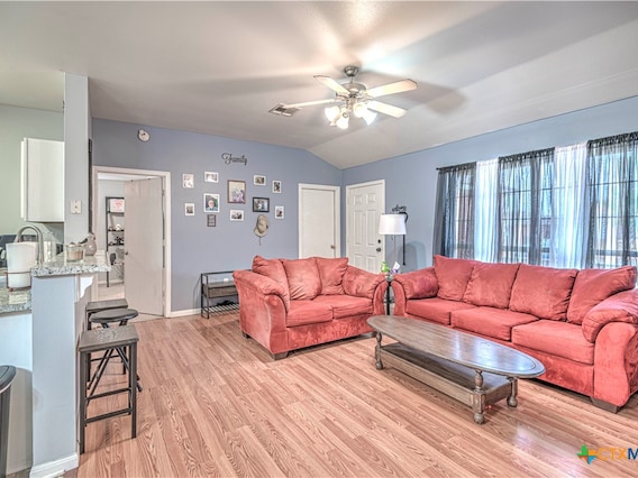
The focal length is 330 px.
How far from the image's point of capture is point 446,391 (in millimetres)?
2308

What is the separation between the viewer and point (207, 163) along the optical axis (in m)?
4.88

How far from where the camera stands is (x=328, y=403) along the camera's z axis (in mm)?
2357

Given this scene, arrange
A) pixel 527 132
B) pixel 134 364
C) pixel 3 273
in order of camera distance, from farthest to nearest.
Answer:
1. pixel 527 132
2. pixel 3 273
3. pixel 134 364

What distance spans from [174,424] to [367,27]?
2.99 metres

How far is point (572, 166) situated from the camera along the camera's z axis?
10.8 ft

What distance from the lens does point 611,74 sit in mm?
2752

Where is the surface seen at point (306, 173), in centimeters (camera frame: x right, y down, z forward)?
(-24, -118, 586)

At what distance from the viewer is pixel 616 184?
2.99 m

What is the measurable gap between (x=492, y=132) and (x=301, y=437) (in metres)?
3.86

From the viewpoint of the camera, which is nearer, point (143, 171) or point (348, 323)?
point (348, 323)

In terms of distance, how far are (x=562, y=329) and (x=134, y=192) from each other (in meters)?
5.31

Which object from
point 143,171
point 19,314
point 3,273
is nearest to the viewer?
point 19,314

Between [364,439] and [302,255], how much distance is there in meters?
4.08

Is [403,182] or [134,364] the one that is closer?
[134,364]

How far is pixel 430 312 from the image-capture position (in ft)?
11.5

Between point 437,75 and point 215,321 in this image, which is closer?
point 437,75

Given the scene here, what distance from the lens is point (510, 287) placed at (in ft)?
11.1

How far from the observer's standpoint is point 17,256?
1.78 m

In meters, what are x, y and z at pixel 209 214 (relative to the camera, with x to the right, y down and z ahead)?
(-1.66, -0.37, 4.92)

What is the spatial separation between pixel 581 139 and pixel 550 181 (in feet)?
1.47

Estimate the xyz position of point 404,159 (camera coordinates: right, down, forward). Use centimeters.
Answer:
(132, -122, 507)

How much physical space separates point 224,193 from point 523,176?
13.1 feet
